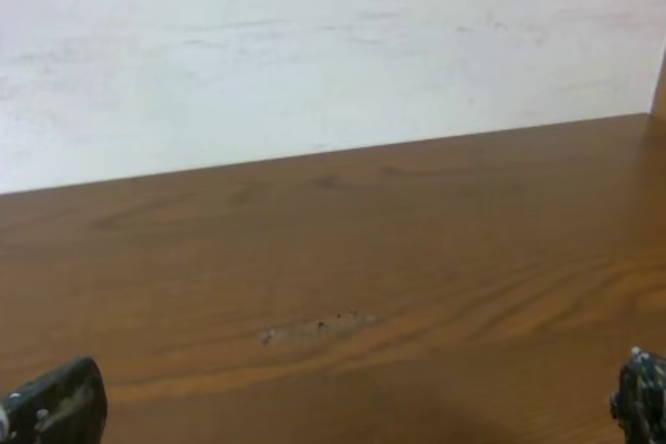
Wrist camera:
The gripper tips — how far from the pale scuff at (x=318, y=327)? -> 0.267m
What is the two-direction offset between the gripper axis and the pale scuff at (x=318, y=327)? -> 0.025m to the left, 0.141m down
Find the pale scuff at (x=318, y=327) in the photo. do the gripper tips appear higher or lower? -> lower
